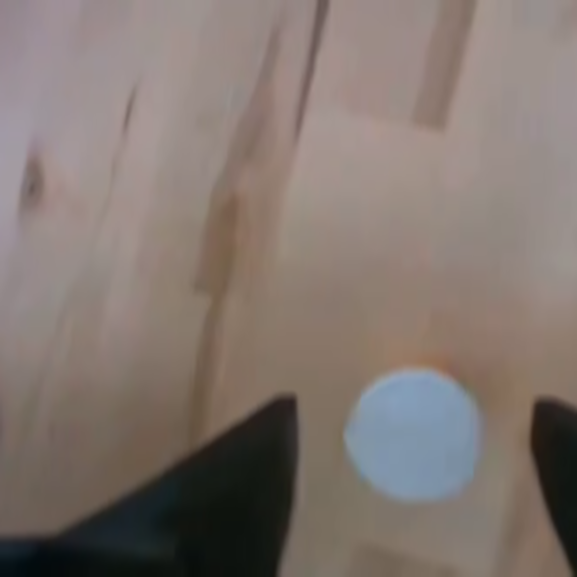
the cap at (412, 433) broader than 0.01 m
yes
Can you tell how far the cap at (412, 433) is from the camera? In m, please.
The depth is 0.115 m.
